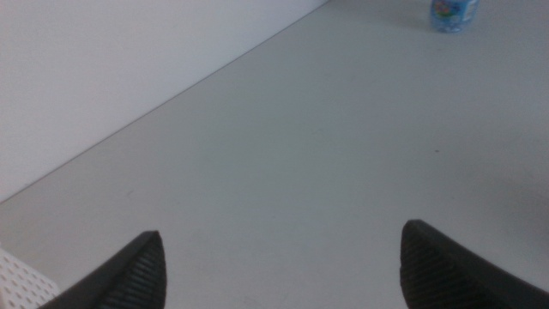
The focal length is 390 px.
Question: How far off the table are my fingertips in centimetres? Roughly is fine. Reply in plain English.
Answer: The tips are 32 cm up.

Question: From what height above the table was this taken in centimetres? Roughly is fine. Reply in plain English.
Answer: It's 43 cm up.

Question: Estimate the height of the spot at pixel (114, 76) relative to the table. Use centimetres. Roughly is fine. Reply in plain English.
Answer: It's 9 cm up.

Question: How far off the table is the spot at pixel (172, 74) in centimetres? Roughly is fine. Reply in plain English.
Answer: It's 5 cm up.

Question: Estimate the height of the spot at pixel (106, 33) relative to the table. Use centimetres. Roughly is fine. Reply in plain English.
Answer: Its height is 16 cm.

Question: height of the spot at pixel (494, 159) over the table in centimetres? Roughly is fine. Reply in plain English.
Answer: Its height is 0 cm.

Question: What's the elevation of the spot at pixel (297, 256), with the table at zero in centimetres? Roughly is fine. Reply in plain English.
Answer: It's 0 cm up.

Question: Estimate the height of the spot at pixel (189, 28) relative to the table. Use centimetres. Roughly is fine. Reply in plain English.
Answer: It's 10 cm up.

